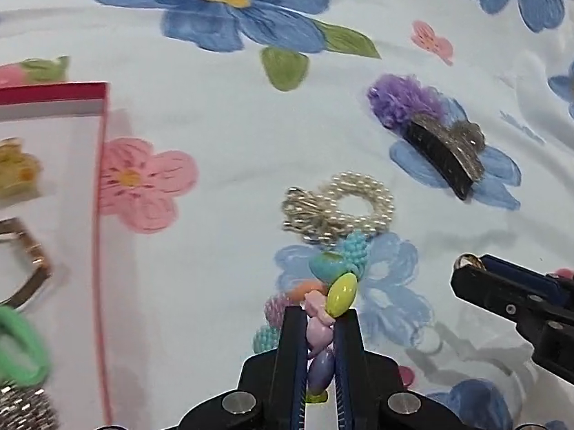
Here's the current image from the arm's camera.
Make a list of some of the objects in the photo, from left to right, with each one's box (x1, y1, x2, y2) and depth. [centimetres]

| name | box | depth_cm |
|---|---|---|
| purple hair tie | [367, 74, 445, 131] | 40.3 |
| black hair claw clip | [403, 114, 485, 200] | 37.9 |

